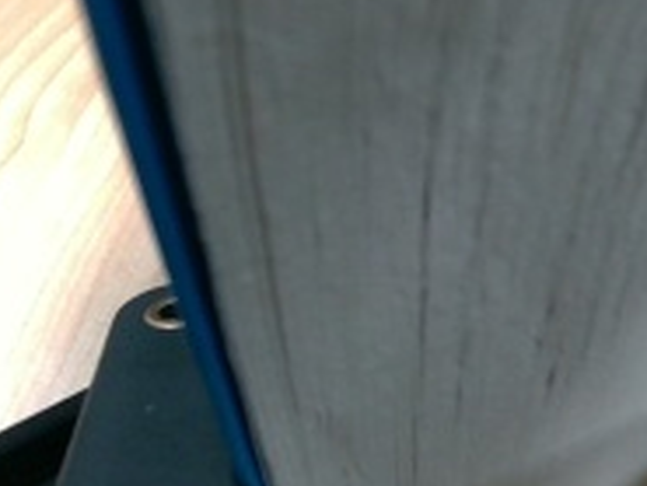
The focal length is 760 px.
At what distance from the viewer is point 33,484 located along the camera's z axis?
72 millimetres

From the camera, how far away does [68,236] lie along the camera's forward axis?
0.849 feet

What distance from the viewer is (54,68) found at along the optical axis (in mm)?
327

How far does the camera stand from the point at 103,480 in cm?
5.7

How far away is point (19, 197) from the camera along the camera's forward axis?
0.270 metres

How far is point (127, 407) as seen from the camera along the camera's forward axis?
0.213 ft

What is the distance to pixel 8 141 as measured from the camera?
292 millimetres

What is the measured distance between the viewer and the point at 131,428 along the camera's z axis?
6.3 centimetres

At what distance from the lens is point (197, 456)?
0.195ft
